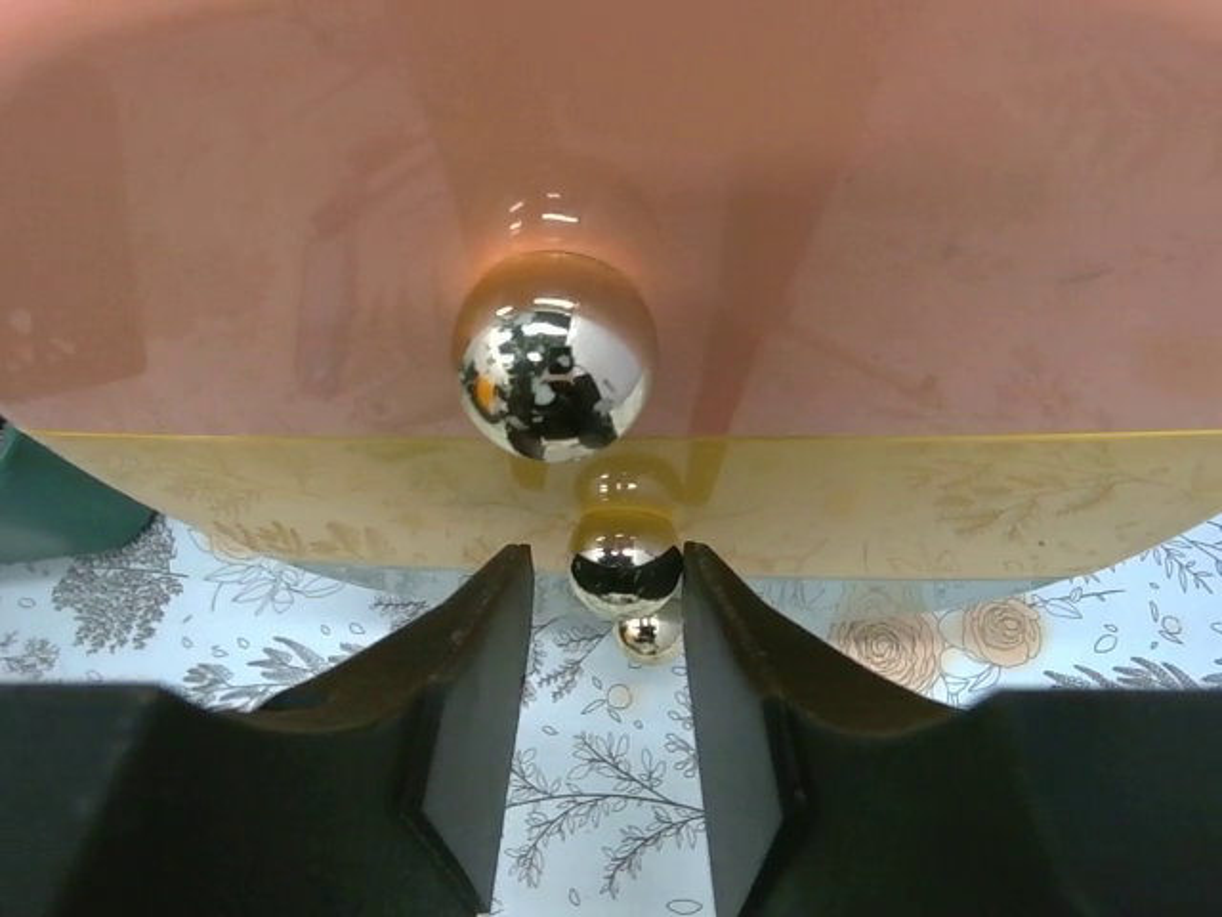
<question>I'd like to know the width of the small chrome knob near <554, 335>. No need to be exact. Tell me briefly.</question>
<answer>That'd be about 2cm.</answer>
